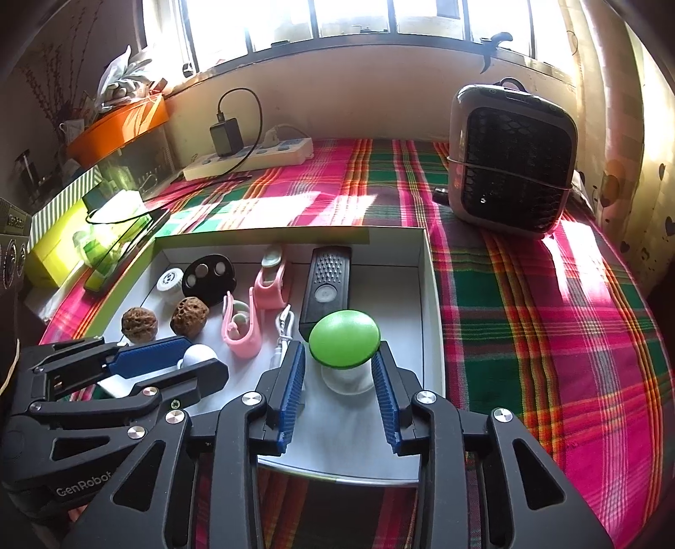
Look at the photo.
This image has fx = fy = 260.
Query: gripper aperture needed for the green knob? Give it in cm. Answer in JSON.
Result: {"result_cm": 3.2}
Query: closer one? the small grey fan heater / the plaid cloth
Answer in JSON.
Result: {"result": "plaid cloth"}
